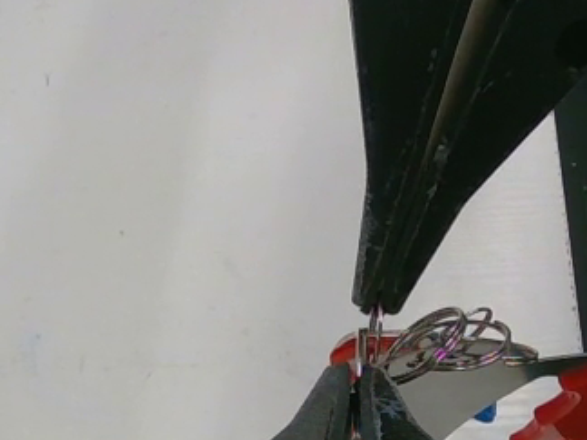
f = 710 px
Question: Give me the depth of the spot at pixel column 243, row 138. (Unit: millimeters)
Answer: The camera is 457 millimeters from the spot at pixel column 243, row 138.

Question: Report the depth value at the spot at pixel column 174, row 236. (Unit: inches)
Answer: Approximately 16.9 inches.

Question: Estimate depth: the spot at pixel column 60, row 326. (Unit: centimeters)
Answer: 41.8 centimeters, roughly.

